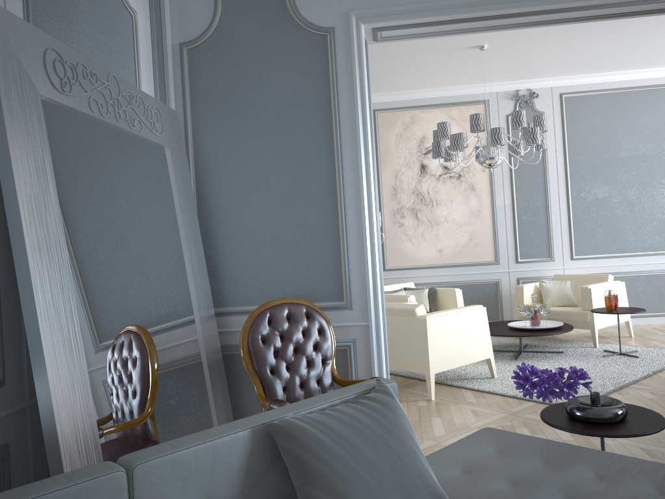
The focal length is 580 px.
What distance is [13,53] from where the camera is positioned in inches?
64.0

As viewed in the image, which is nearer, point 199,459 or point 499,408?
point 199,459

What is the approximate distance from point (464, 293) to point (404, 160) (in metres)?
1.64

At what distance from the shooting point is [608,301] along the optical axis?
478 cm

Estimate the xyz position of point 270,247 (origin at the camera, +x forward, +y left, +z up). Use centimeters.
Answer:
(298, 32, -4)

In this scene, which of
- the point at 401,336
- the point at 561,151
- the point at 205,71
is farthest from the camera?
the point at 561,151

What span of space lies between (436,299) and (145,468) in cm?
509

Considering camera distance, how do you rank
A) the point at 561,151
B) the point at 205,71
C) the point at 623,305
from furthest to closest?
the point at 561,151, the point at 623,305, the point at 205,71

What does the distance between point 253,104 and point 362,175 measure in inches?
26.8

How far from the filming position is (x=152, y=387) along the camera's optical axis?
83.6 inches

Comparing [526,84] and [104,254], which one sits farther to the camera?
[526,84]

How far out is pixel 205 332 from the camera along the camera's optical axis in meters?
2.74

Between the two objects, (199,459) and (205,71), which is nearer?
(199,459)

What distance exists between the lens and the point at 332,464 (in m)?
1.26

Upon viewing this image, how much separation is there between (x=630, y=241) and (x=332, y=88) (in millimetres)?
4702

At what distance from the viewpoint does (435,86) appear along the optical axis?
6.32 m

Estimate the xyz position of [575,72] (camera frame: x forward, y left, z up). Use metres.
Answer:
(6.13, -2.59, 1.78)

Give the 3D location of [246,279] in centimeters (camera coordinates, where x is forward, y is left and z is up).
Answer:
(299, 45, -21)

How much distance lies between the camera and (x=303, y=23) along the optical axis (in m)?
2.95

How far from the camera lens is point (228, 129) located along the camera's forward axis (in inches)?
118

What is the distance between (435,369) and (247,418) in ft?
8.93

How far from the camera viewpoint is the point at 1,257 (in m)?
1.61

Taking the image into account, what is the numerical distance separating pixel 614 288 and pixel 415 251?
6.71 ft
